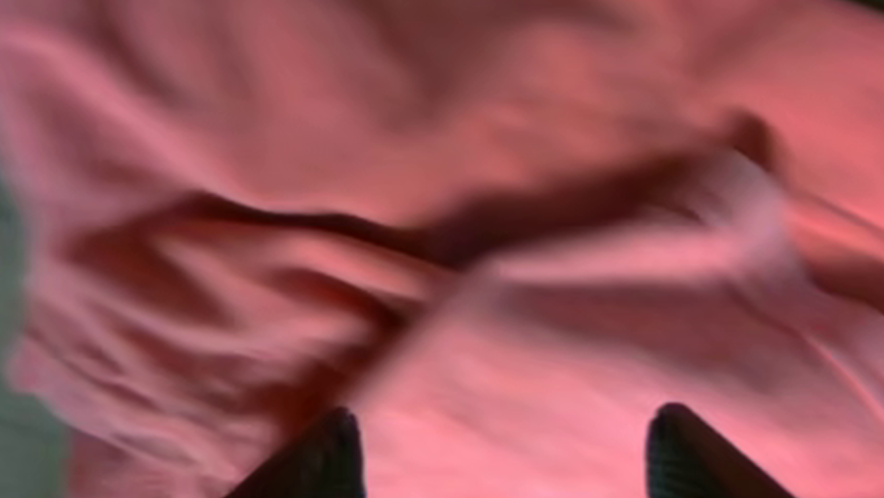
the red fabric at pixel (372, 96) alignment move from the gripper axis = 30 mm to the left, 25 mm up.
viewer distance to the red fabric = 157 mm.
